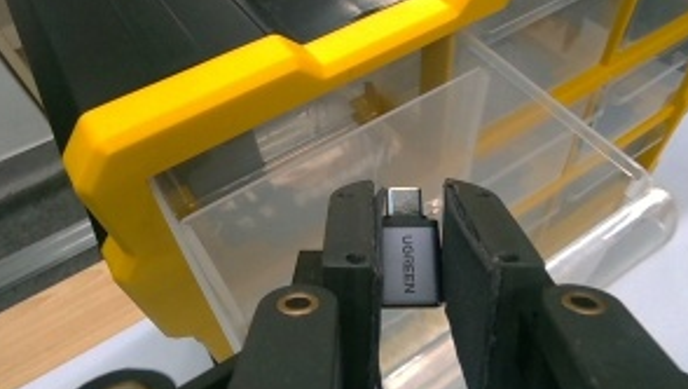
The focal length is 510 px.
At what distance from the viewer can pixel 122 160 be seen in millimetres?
134

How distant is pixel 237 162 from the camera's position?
165 millimetres

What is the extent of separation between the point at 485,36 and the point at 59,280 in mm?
1276

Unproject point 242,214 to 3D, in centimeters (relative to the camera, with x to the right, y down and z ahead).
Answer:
(-3.1, 0.6, 15.5)

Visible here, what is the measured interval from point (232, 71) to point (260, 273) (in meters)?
0.071

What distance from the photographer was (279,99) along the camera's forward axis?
150 mm

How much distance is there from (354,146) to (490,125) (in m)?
0.060

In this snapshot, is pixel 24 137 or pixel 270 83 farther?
pixel 24 137

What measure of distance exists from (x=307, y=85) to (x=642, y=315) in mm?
388

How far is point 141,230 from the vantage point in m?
0.153

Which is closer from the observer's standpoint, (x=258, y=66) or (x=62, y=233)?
(x=258, y=66)

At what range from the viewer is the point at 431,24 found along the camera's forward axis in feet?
0.549

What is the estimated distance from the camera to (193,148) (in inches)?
5.70

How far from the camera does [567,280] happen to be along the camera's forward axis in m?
0.119

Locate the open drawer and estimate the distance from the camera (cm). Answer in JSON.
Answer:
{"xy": [422, 160], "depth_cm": 18.9}

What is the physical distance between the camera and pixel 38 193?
1.365 metres

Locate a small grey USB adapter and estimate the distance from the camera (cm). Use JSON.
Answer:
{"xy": [410, 254], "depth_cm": 9.5}

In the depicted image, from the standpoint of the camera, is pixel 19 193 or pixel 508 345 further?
pixel 19 193

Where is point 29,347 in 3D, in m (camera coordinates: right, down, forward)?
(-0.280, 0.137, 0.455)
